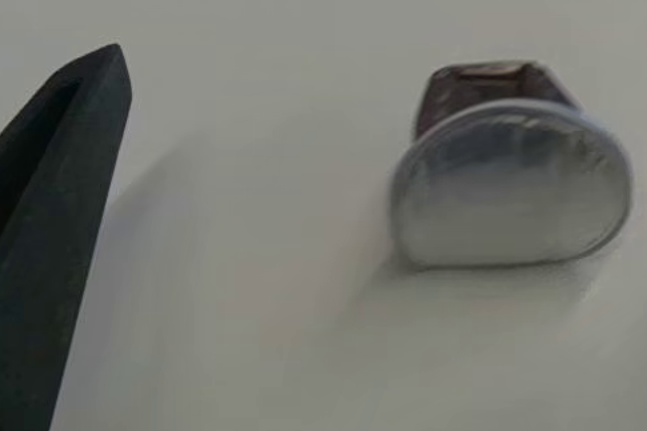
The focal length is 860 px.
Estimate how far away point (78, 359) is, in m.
0.135
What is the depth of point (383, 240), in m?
0.148
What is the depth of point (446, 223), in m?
0.127
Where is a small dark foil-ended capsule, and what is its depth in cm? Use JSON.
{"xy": [514, 170], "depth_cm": 12.3}
